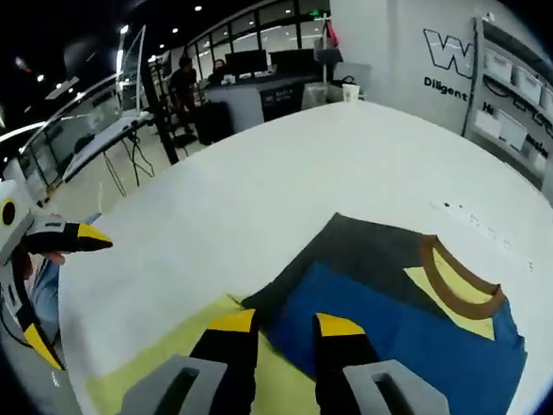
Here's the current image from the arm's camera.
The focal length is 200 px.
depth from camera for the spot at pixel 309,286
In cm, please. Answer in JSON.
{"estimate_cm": 16.2}
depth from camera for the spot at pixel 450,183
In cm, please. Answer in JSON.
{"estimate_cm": 27.0}
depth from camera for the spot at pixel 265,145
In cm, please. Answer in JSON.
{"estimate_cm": 40.5}
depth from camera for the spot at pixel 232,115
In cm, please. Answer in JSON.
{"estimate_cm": 212.0}
